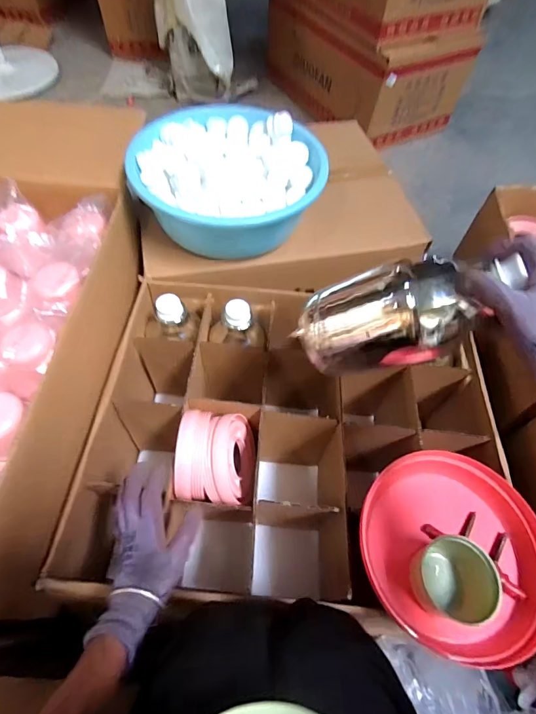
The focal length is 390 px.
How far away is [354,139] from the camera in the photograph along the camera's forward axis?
100.8 cm

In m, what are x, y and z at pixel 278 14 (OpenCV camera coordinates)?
(0.039, -1.332, 1.491)

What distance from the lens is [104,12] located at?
1.60 m

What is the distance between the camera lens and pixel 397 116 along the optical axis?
4.508 feet

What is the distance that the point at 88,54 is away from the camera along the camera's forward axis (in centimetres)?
171.2

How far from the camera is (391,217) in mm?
862

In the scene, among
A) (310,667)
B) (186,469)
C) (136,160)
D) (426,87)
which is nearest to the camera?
(310,667)

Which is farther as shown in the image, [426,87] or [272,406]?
[426,87]

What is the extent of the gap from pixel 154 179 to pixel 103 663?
69.9 centimetres

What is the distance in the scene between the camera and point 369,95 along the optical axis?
1269 millimetres

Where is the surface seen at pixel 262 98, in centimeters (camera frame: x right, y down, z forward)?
(-2.4, -109.4, 163.3)

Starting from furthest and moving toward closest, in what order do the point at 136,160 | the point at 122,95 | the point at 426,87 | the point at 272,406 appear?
the point at 122,95 > the point at 426,87 > the point at 272,406 > the point at 136,160

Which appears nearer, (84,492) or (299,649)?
(299,649)

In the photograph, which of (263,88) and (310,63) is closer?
(310,63)

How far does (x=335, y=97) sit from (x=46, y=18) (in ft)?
5.31

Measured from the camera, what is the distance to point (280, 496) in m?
0.77

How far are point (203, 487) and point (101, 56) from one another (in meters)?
2.03

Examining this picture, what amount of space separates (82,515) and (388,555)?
41.7cm

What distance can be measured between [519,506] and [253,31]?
2036 millimetres

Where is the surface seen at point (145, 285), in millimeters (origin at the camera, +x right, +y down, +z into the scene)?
(-228, -134, 727)

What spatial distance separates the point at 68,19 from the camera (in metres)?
1.96

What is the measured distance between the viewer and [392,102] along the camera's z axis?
131.8 cm

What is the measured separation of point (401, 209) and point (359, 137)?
28.7 cm
